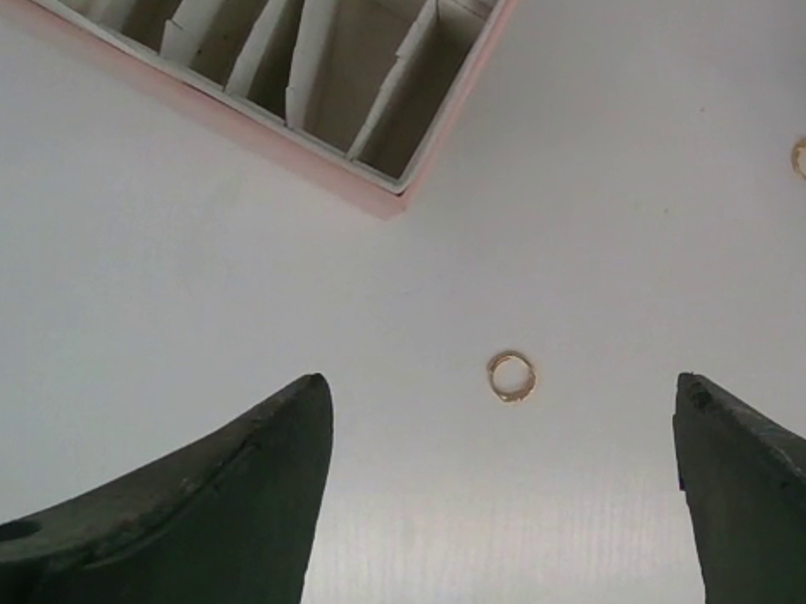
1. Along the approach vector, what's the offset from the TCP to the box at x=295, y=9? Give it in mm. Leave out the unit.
136
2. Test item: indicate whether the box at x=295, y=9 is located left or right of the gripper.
left
